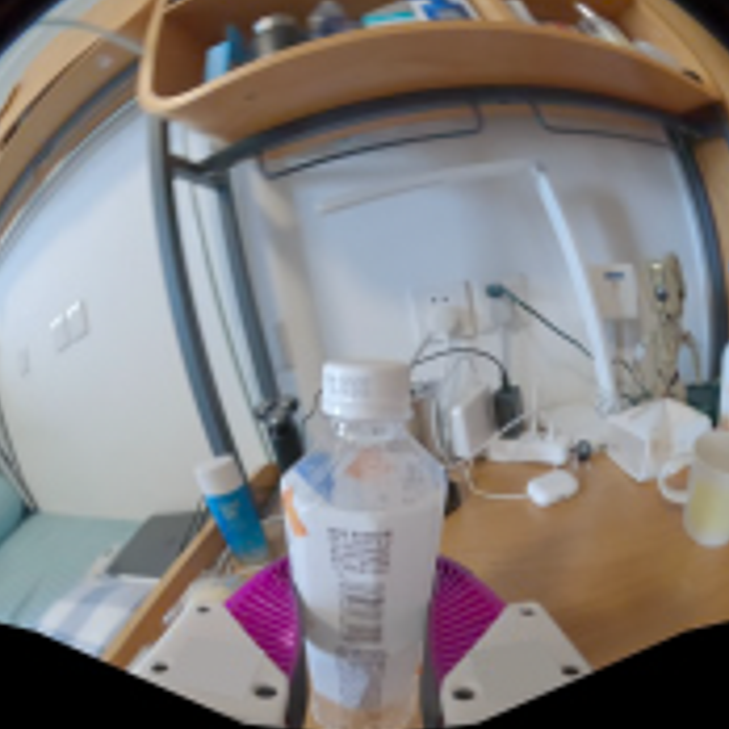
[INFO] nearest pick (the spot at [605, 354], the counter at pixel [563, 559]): The counter at pixel [563, 559].
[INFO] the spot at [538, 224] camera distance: 488 millimetres.
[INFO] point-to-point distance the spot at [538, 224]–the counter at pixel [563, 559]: 462 millimetres.
